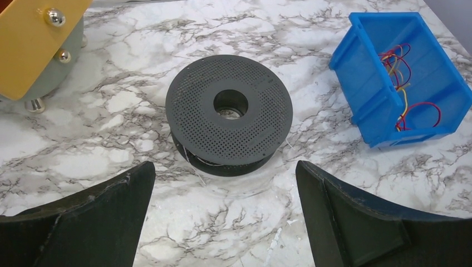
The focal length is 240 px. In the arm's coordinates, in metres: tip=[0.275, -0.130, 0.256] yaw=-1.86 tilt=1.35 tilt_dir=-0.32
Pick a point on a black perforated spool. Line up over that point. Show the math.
Black perforated spool: at (225, 82)
Where the gripper would land: (210, 222)
Offset right in the image ≈ 0.011 m
Offset up in the image ≈ 0.207 m
Image right, in the arm's axes = (cos(yaw), sin(yaw)) = (cos(-1.86), sin(-1.86)) = (-0.285, -0.958)
Image up, in the arm's axes = (-sin(yaw), cos(yaw)) = (0.958, -0.285)
Move = offset right * image right + offset up * image up = 0.011 * (-0.285, -0.958) + 0.207 * (0.958, -0.285) = (0.195, -0.070) m
New position = tip + move = (0.275, -0.130) + (0.195, -0.070) = (0.470, -0.200) m
Distance to move = sqrt(0.195^2 + (-0.070)^2) = 0.207 m
Lined up already (within 0.02 m)? 0.207 >= 0.02, so no
